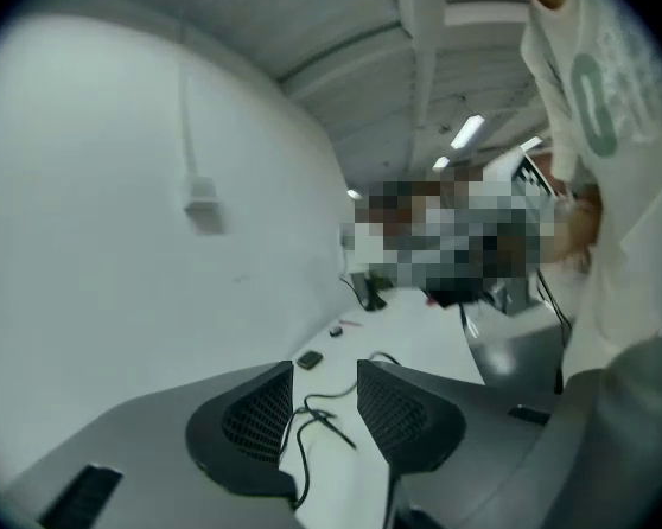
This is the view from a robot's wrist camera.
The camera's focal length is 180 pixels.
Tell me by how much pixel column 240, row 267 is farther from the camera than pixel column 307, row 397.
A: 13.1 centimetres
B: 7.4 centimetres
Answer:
A: 13.1 centimetres
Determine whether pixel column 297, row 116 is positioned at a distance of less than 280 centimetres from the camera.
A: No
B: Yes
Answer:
B: Yes
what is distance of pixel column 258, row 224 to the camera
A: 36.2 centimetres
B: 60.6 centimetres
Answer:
B: 60.6 centimetres
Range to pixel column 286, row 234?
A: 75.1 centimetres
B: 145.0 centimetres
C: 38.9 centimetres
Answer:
A: 75.1 centimetres
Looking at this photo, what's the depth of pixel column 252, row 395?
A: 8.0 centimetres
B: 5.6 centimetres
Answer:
B: 5.6 centimetres
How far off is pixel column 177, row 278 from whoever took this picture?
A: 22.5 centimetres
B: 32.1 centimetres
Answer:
B: 32.1 centimetres
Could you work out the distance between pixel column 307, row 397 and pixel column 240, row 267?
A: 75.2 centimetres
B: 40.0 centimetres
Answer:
B: 40.0 centimetres
